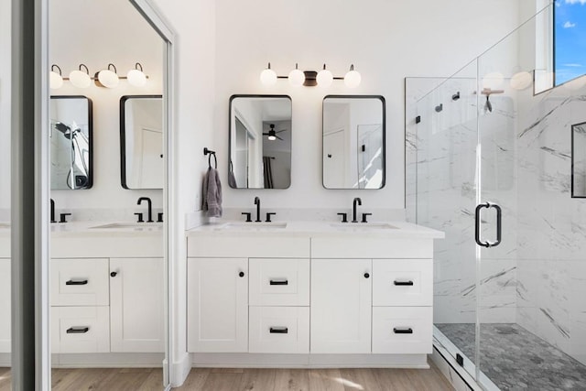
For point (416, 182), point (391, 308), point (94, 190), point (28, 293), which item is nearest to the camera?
point (28, 293)

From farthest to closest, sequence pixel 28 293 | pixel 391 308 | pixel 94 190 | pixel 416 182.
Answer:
1. pixel 416 182
2. pixel 391 308
3. pixel 94 190
4. pixel 28 293

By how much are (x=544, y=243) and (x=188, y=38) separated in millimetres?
2253

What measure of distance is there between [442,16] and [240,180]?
2.08 metres

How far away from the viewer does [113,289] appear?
1.32m

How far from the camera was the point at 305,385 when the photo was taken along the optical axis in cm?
189

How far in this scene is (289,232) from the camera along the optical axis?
2002 millimetres

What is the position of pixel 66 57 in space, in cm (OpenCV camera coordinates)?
(-72, -44, 104)

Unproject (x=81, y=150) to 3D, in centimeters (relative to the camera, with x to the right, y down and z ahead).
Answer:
(-72, -15, 111)

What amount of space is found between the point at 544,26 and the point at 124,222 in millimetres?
2178

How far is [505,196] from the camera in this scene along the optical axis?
1653 mm

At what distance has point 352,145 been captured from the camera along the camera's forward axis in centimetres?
257

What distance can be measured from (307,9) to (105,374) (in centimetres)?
269

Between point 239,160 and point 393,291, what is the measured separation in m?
1.48

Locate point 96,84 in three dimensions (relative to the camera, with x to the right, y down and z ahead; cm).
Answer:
(-71, -40, 117)

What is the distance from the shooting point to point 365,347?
2.01 m

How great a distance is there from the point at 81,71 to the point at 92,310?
2.75 ft

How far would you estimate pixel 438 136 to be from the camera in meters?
2.40

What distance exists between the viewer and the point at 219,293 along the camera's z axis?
2.02m

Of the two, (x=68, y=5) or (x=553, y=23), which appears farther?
(x=553, y=23)

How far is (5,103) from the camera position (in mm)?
864

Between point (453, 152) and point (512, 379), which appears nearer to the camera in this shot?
point (512, 379)

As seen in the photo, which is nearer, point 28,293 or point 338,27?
point 28,293
